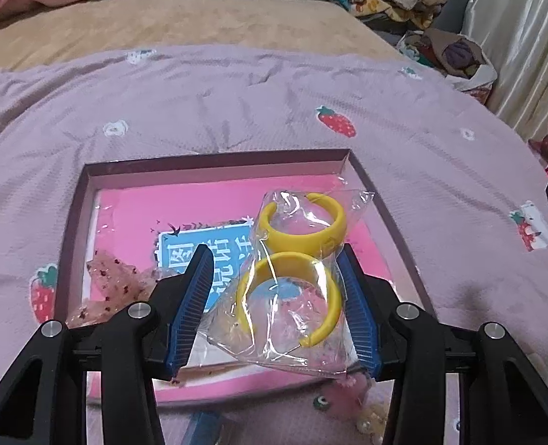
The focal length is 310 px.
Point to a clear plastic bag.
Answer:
(292, 324)

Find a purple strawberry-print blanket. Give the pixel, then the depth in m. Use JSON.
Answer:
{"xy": [421, 140], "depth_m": 0.433}

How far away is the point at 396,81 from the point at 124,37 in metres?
0.613

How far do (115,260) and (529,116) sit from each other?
170.7 cm

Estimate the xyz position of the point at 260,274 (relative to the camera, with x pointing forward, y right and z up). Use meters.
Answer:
(0.105, -0.005, -0.018)

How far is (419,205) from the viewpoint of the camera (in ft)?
1.151

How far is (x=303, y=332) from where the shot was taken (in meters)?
0.097

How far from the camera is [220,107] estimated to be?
1.319 feet

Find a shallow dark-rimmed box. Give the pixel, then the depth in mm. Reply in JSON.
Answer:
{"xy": [218, 160], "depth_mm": 313}

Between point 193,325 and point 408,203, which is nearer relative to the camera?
point 193,325

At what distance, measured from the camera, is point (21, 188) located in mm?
258

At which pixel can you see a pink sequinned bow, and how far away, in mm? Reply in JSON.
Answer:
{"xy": [113, 285], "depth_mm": 208}

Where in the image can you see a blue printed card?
(188, 248)

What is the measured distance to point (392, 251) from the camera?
0.948ft

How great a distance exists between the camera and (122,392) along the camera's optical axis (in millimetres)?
51

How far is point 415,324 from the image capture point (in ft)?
0.239

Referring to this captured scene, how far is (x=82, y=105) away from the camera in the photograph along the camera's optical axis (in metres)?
0.356

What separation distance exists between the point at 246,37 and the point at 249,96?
280 millimetres

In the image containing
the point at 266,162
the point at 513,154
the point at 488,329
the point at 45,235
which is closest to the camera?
the point at 488,329

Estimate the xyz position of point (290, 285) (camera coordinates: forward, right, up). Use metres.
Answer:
(0.103, 0.006, -0.022)

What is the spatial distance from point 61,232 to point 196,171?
0.522 ft

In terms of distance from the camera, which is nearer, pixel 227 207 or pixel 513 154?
pixel 227 207
